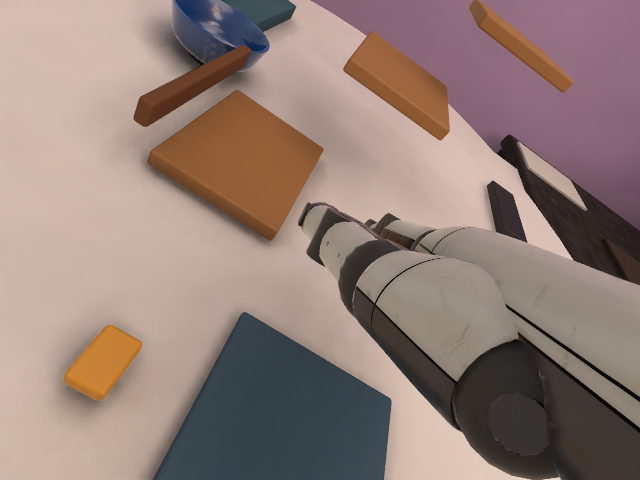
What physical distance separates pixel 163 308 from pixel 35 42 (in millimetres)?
285

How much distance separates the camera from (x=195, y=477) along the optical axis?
0.676 feet

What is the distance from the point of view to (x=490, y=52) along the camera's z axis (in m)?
1.300

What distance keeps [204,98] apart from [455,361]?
43.0 cm

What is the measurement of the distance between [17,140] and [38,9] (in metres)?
0.199

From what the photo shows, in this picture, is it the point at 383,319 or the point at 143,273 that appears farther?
the point at 143,273

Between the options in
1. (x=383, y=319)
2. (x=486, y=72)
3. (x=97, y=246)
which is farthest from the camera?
(x=486, y=72)

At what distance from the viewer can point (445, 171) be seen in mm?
709

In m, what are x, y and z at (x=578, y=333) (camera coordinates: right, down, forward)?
(0.052, 0.019, 0.084)

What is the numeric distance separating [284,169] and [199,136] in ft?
0.281

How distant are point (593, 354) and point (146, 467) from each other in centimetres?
20.7

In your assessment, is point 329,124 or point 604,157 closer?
point 329,124

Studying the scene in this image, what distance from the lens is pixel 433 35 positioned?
1309 mm

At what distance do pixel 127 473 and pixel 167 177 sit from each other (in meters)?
0.221

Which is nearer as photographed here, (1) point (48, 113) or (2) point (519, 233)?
(1) point (48, 113)

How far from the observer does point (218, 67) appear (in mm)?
386

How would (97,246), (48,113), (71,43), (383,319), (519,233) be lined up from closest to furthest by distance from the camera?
(383,319), (97,246), (48,113), (71,43), (519,233)

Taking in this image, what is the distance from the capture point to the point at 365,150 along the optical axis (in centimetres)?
59.1

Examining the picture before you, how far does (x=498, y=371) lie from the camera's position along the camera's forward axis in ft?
0.305

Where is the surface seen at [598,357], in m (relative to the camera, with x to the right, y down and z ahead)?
(0.052, 0.022, 0.078)

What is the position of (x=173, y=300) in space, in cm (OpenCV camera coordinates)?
(-9.6, 4.0, 27.3)

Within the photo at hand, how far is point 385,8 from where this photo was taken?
1297mm

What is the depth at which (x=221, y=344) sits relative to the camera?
0.889 ft
